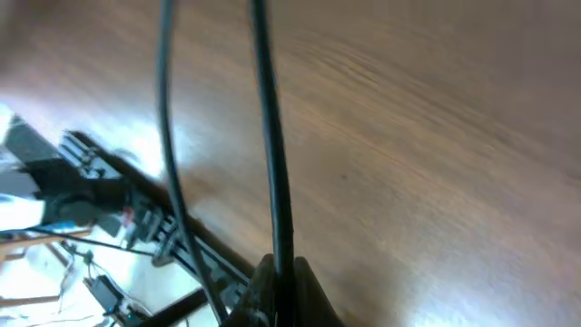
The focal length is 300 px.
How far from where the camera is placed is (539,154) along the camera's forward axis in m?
0.341

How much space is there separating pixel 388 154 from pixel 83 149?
555 millimetres

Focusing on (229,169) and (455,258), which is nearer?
(455,258)

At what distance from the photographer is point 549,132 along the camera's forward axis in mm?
340

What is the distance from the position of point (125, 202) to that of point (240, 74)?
0.937ft

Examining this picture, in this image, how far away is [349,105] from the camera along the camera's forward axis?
0.418 m

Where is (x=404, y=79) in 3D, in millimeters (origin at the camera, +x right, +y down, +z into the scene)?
(157, -113, 395)

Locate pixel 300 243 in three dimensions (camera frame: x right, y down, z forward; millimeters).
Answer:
(18, 119, 434)

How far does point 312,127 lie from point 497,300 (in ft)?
1.039

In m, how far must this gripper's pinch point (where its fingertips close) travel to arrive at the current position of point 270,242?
0.365

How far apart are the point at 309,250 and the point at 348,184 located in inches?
4.37

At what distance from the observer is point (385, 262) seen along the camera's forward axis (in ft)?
1.290

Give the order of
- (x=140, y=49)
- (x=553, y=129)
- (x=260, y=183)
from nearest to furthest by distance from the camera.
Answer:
(x=553, y=129)
(x=260, y=183)
(x=140, y=49)

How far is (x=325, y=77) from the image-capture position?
0.432 metres

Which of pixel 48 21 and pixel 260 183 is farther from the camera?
pixel 48 21

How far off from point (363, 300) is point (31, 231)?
1.449 feet

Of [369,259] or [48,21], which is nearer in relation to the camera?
[369,259]

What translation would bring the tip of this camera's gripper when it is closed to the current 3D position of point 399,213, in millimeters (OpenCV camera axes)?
(149, 32, 295)

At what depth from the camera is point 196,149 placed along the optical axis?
50.1 cm

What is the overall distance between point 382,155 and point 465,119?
0.360 feet

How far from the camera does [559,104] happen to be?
1.107ft

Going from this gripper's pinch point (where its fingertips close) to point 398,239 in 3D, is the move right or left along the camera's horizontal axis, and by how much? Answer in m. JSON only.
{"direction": "right", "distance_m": 0.146}

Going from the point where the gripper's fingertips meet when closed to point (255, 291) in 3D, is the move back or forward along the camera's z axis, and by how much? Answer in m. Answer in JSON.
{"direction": "back", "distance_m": 0.026}

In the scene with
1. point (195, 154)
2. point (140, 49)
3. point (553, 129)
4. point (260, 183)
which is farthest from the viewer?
point (140, 49)

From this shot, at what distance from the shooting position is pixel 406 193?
38.8 centimetres

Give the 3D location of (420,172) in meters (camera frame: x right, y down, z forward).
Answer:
(0.173, 0.012, 0.383)

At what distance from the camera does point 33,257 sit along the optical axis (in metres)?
1.874
